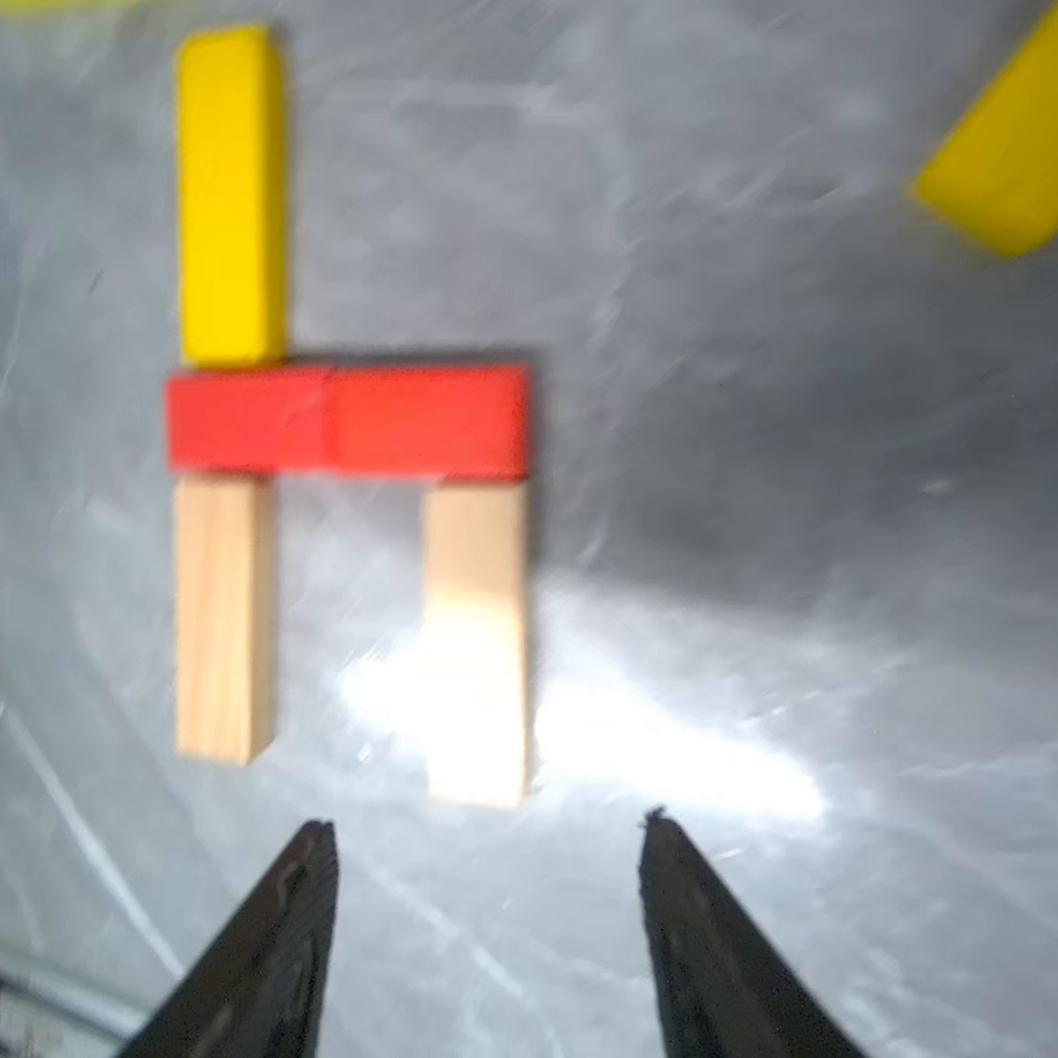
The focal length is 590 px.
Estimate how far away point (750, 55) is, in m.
0.155
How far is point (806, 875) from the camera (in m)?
0.170
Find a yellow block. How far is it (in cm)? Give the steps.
Pixel: (231, 130)
Edge pixels: (180, 197), (283, 196)
Apparent span = sqrt((283 - 180)^2 + (197 - 196)^2) = 103 px
Physical span ≈ 3.3 cm
Depth = focal length * physical span / apparent span = 590 * 3.3 / 103 = 18.9 cm
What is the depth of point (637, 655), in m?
0.177
